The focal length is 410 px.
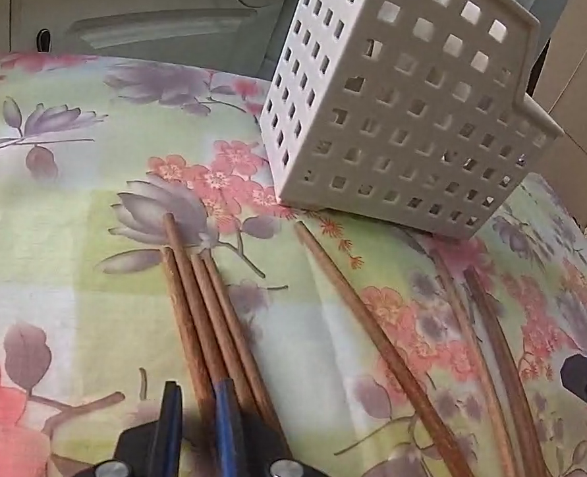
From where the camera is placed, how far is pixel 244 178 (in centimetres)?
21.8

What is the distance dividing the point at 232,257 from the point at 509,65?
16.1 centimetres

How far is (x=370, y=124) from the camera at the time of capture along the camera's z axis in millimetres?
183

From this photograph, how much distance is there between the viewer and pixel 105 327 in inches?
5.12

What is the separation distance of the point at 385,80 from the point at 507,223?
235 millimetres

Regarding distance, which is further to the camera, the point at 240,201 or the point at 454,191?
the point at 454,191

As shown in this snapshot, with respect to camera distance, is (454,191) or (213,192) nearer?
(213,192)

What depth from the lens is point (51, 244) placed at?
0.14m

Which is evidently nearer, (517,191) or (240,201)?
(240,201)

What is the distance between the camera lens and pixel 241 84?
29.6 centimetres

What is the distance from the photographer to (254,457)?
8.5 cm

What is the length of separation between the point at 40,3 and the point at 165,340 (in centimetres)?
37.4

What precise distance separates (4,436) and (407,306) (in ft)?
0.60

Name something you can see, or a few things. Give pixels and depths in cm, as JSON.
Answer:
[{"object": "white perforated basket", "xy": [406, 111], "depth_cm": 17.7}, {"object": "single stick", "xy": [394, 359], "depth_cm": 17.0}]

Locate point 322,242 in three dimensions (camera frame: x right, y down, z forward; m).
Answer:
(0.015, 0.002, 0.206)

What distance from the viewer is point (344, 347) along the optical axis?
167 millimetres

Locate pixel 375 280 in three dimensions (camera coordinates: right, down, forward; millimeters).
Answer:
(42, 20, 204)

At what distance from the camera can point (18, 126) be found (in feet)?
0.60
